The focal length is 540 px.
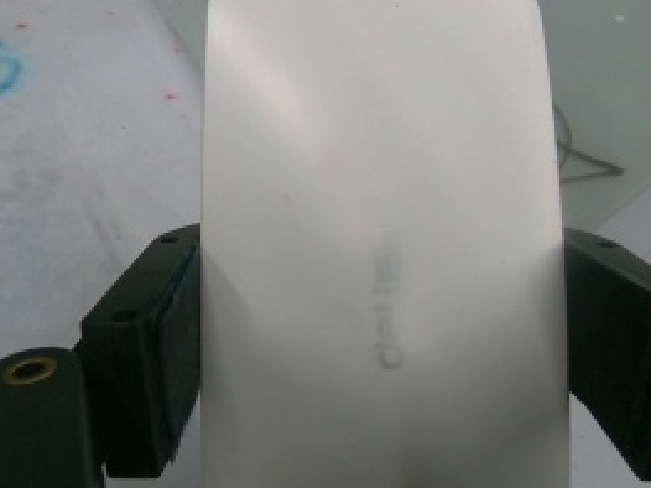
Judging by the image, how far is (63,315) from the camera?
17.8 centimetres

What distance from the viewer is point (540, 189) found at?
0.086 meters

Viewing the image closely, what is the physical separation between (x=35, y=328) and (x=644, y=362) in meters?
0.170

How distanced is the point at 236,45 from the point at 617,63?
121mm

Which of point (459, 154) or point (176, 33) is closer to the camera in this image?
point (459, 154)

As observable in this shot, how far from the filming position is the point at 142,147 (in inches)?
8.98

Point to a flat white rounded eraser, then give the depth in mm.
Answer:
(379, 261), 83 mm

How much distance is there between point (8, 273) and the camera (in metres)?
0.180

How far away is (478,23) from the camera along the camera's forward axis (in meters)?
0.087

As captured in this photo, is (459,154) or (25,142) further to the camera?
(25,142)

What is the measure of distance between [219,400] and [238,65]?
54 millimetres

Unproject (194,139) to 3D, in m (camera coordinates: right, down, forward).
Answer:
(-0.058, -0.046, 0.239)

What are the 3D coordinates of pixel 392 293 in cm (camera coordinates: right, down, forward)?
(1.0, 0.8, 8.3)

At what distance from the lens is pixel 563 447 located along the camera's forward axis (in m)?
0.085

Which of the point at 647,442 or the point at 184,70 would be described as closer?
the point at 647,442

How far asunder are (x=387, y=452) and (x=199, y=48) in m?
0.234

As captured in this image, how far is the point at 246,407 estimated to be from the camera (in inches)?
3.39

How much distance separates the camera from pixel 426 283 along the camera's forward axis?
0.083m
